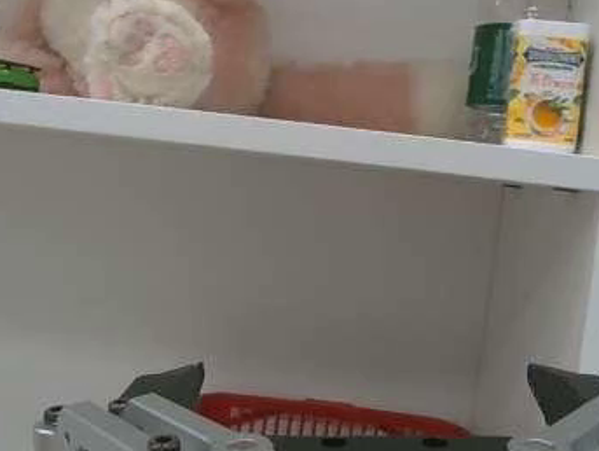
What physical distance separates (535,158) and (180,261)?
0.355m

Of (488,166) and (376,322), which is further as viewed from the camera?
(376,322)

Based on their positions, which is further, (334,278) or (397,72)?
(334,278)

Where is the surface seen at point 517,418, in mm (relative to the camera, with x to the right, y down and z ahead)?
(153, 135, 469)

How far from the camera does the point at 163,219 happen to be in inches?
24.18

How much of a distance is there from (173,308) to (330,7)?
0.299 m

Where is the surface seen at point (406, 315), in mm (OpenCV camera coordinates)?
(96, 80, 606)

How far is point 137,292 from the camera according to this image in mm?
621

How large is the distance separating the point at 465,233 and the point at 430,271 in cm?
4.6

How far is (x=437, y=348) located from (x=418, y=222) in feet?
0.375

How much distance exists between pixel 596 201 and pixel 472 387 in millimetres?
291

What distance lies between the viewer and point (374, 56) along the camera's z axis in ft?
1.927

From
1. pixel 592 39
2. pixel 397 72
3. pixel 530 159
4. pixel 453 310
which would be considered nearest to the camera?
pixel 530 159

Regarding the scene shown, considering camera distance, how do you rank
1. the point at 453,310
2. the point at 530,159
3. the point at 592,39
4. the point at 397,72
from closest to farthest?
the point at 530,159 < the point at 592,39 < the point at 397,72 < the point at 453,310

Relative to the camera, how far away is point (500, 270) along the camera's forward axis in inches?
22.54

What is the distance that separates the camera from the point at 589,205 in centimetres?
37.5

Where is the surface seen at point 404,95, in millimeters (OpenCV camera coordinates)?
(82, -101, 528)

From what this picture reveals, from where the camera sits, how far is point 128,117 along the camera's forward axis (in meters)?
0.367

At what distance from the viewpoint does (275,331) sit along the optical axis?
0.615m

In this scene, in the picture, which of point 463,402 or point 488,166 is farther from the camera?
point 463,402

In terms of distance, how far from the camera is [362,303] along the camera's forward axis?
608 mm

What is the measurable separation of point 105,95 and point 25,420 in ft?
1.236

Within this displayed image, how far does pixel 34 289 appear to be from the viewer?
0.628 meters
